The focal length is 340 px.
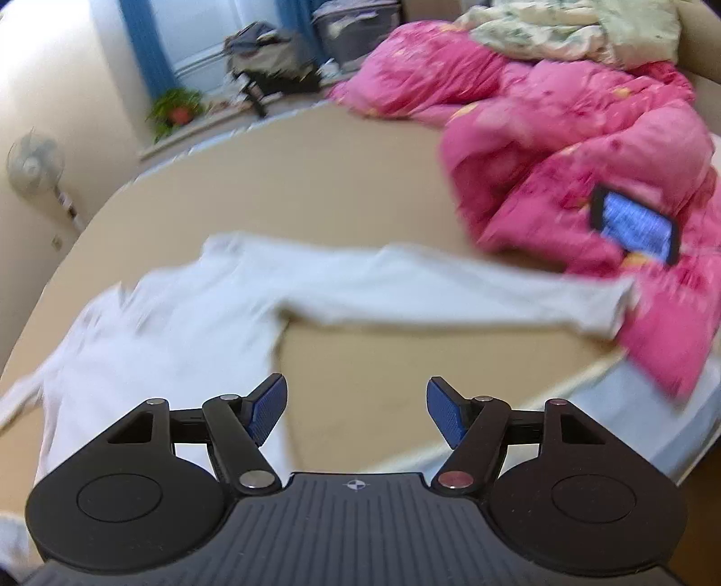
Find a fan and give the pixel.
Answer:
(35,166)

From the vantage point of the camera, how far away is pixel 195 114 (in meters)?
2.010

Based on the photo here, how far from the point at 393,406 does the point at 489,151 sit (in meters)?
0.330

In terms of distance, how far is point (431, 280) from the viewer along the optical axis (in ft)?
1.358

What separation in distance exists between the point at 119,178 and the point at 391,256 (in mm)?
2319

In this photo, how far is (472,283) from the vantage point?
1.308 feet

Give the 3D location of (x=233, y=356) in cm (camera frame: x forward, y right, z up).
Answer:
(37.1, -14.8, -6.3)

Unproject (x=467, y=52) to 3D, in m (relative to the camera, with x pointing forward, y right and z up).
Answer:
(0.785, 0.324, 0.760)

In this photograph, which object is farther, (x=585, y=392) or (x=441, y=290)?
(x=441, y=290)

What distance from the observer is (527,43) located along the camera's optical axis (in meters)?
0.647

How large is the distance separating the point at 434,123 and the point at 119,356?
95.8cm

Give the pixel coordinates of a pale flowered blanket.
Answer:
(576, 27)

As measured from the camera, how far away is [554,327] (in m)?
0.336

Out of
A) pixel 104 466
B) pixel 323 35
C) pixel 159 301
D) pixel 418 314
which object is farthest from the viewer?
pixel 323 35

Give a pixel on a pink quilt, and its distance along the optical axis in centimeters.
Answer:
[586, 149], 35.7 centimeters

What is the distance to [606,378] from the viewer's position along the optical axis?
277 millimetres

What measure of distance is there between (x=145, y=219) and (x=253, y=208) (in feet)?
1.382

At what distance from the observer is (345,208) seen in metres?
0.604

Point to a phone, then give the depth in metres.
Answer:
[636,225], 0.321 metres

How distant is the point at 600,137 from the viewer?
1.167ft

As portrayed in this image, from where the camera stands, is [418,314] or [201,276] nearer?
[418,314]
